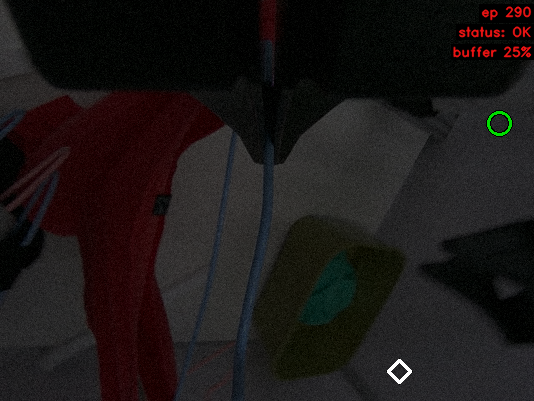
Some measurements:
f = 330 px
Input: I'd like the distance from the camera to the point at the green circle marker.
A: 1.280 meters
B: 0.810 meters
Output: B
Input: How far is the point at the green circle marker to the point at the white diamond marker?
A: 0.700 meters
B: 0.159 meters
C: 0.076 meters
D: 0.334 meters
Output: A
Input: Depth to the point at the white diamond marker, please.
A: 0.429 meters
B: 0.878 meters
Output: B
